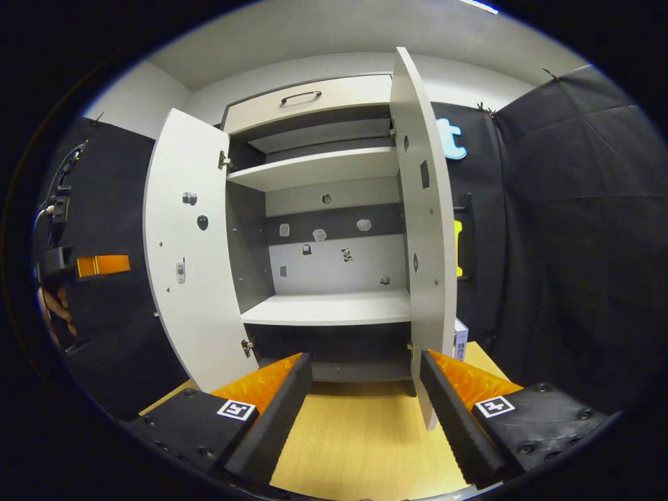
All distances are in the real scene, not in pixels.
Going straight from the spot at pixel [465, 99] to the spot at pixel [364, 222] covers 1.077 m.
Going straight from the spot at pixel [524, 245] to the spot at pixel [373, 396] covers 0.904 m.
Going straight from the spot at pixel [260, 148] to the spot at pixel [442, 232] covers 0.752 m.
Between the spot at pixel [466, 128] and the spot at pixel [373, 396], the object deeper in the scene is the spot at pixel [466, 128].
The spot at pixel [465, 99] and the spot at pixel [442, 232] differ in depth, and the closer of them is the spot at pixel [442, 232].
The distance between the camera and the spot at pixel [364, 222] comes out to 0.719 m.
